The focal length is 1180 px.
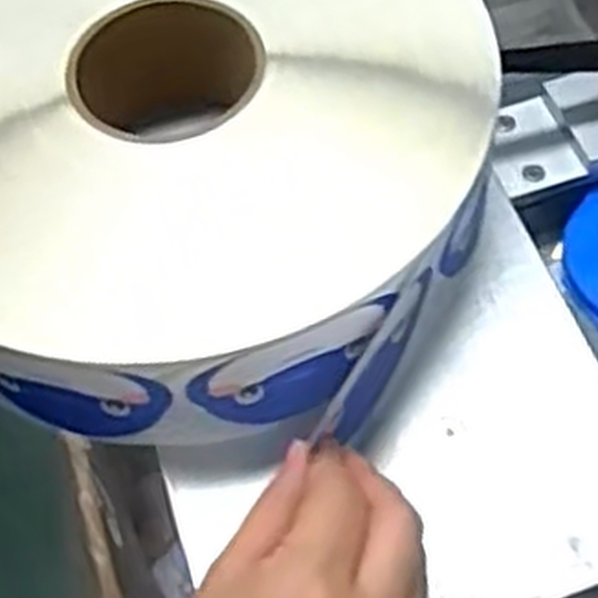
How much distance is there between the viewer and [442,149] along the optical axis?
44.9 centimetres

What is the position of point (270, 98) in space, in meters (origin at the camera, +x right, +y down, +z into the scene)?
(-0.012, -0.081, 0.471)

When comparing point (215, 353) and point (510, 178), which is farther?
point (510, 178)

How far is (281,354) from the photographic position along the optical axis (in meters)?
0.431

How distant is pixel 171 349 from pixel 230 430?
58 mm

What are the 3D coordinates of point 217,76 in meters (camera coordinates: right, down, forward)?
(-0.034, -0.092, 0.480)

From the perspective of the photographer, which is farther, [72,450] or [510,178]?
[72,450]

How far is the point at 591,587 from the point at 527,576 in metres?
0.023

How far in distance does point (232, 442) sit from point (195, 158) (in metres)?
0.113

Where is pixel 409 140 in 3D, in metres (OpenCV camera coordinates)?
(0.043, -0.062, 0.453)

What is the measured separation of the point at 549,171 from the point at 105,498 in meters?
0.679

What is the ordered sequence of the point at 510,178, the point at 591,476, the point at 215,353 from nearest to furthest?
the point at 215,353 < the point at 591,476 < the point at 510,178

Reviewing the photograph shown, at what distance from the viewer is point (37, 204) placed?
454 millimetres

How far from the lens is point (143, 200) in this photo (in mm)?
454

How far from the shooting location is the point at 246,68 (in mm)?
481

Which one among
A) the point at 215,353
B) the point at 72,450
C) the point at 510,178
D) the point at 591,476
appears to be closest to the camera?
the point at 215,353

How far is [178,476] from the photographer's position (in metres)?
0.475

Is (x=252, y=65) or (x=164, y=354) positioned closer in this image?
(x=164, y=354)

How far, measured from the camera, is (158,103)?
0.478 meters

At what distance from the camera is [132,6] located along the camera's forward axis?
503 mm

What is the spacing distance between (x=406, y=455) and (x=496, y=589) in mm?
61

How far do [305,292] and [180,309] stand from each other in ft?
0.149

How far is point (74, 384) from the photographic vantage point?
1.420ft
